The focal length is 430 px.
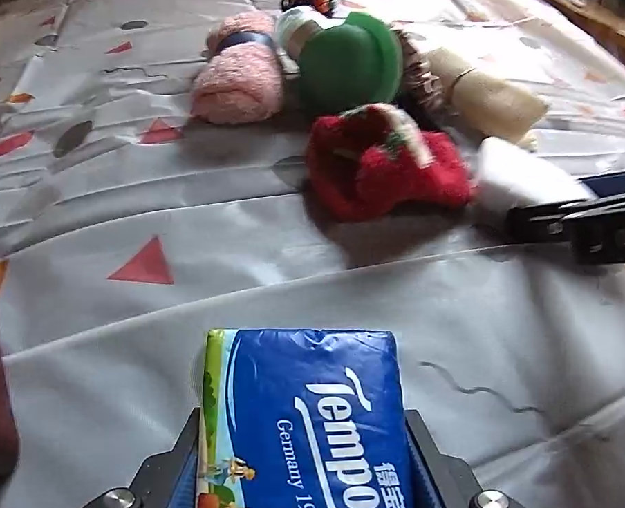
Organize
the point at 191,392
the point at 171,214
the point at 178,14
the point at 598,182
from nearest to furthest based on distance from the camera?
the point at 191,392, the point at 171,214, the point at 598,182, the point at 178,14

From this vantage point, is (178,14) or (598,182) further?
(178,14)

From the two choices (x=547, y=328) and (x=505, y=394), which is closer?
(x=505, y=394)

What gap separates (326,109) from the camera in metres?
0.235

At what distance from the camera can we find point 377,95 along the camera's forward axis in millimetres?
217

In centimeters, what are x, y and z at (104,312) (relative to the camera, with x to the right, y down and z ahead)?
(-7.8, 2.0, 14.5)

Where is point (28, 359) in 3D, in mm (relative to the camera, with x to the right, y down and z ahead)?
(-105, 36, 128)

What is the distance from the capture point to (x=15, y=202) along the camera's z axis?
18.7cm

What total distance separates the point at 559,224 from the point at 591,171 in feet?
0.474

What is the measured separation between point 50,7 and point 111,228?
506mm

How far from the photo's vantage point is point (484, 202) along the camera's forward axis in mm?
200

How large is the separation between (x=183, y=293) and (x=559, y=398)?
15.2 centimetres

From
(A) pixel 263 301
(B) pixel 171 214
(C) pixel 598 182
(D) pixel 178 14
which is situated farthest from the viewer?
(D) pixel 178 14

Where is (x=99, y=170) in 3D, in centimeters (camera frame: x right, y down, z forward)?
(-11.0, -4.6, 19.9)

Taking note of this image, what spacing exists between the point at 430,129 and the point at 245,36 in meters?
0.133

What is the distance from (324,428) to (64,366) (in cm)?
9.8

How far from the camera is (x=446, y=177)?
191 mm

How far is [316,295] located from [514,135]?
0.591ft

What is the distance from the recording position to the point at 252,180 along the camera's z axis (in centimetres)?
20.3

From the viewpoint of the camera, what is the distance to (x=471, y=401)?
0.136 meters

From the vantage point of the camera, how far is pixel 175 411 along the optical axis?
4.86 inches

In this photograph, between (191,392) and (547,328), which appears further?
(547,328)

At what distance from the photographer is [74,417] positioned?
11.7 centimetres
